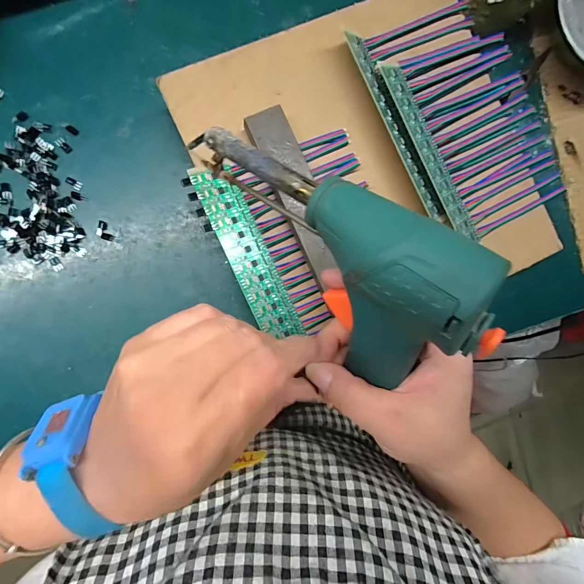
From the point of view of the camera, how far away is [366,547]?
18.9cm

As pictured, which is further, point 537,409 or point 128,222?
point 537,409

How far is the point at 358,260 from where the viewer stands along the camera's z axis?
0.146 metres

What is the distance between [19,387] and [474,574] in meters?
0.346

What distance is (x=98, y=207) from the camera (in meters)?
0.286

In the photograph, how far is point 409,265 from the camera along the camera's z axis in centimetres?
13.2

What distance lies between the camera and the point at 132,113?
0.963 ft

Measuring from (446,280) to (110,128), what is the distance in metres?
0.298

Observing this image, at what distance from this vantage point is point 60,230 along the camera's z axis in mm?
278

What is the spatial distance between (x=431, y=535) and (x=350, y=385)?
115 mm

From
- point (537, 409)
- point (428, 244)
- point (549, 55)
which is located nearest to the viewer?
point (428, 244)

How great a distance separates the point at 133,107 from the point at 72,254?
136 millimetres

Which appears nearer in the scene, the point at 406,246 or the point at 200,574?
the point at 406,246

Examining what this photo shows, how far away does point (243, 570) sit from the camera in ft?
0.566

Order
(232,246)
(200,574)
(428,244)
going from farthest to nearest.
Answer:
(232,246), (200,574), (428,244)

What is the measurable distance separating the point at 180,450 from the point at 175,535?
0.108 metres

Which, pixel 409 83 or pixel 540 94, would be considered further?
pixel 540 94

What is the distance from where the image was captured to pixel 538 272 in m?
0.339

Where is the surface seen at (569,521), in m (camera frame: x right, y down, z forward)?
(1.046, 0.865, 1.296)

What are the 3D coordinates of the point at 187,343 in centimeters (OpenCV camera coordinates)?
(-4.7, 2.4, 15.6)

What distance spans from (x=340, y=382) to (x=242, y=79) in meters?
0.240

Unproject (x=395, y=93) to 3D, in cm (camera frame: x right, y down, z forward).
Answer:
(8.1, -15.5, 26.8)

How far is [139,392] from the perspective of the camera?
134 millimetres
